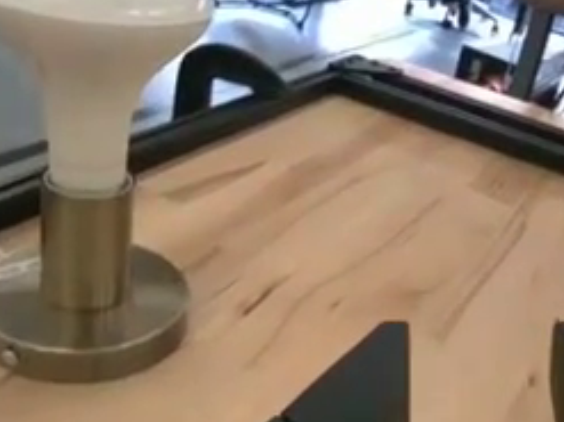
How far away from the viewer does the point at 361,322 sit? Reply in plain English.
419mm from the camera.

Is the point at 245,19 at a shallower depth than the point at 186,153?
nope

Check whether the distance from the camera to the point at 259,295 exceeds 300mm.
yep

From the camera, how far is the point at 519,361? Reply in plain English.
Maybe 401mm.

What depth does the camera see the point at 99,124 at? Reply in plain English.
Roughly 331mm.

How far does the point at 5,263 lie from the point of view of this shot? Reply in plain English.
Roughly 392mm.

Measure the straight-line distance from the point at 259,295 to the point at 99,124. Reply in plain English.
Close to 145mm.

